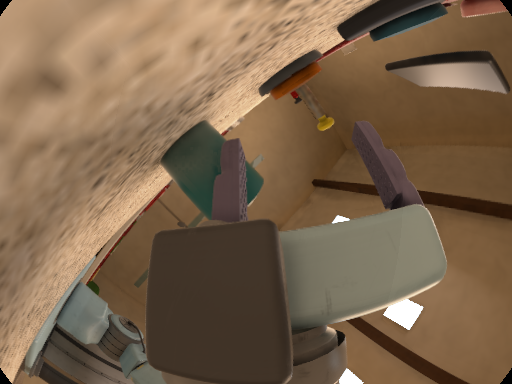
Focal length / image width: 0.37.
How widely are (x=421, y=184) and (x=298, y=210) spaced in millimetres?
3511

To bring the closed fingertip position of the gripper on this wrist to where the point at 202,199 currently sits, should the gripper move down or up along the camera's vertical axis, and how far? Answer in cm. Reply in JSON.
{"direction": "down", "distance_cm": 3.5}

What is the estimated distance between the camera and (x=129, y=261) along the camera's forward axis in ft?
12.577

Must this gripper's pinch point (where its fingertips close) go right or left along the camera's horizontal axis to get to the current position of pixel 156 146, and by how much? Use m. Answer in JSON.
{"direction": "left", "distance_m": 0.051}

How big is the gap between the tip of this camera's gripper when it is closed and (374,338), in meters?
2.809

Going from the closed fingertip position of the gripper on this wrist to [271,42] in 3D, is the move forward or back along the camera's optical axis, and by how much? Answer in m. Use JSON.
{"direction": "back", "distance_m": 0.046}

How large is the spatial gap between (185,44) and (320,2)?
0.060 metres

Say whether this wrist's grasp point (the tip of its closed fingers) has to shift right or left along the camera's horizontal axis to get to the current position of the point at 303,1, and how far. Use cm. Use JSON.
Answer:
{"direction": "right", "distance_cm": 2.4}

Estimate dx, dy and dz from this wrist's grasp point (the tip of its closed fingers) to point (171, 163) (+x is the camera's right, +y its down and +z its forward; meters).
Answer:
(-0.061, 0.005, 0.027)

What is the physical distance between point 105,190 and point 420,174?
481.4 cm

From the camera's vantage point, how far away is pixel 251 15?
0.034 m

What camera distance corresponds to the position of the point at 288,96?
5011mm

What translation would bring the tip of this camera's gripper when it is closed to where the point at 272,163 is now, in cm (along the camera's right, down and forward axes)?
(45.8, -74.8, 493.5)

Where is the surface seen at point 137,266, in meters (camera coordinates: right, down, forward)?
(-3.081, 1.937, 3.926)

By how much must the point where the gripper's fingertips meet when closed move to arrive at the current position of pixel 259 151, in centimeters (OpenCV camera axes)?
(10.0, -104.1, 475.2)

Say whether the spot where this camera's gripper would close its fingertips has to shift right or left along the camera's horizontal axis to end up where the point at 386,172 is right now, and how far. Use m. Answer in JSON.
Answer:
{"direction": "right", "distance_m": 0.073}

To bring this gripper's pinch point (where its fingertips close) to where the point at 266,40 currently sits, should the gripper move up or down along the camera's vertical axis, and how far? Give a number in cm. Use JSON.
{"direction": "up", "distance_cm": 3.7}

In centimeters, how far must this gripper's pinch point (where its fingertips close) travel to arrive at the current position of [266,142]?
498.1

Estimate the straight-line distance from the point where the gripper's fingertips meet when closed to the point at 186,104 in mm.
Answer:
48

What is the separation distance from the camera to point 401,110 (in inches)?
132.33
